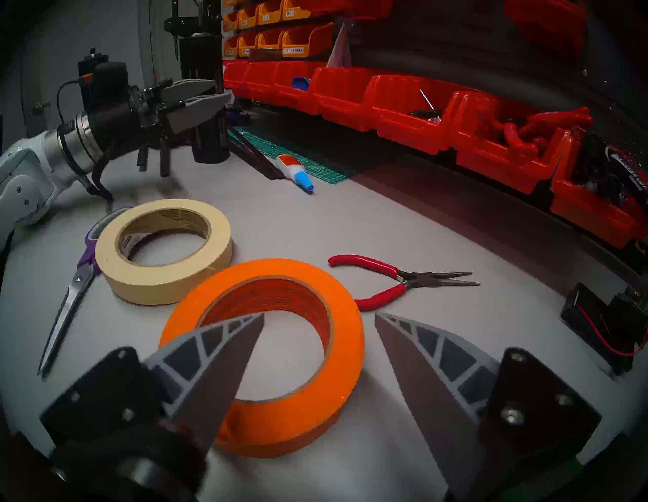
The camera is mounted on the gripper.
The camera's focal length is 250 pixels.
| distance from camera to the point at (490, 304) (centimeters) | 20.9 |
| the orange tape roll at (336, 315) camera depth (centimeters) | 14.4 |
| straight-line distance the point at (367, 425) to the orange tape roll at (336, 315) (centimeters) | 6.7 |
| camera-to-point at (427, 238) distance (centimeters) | 28.1 |
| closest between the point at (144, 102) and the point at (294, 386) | point at (294, 386) |
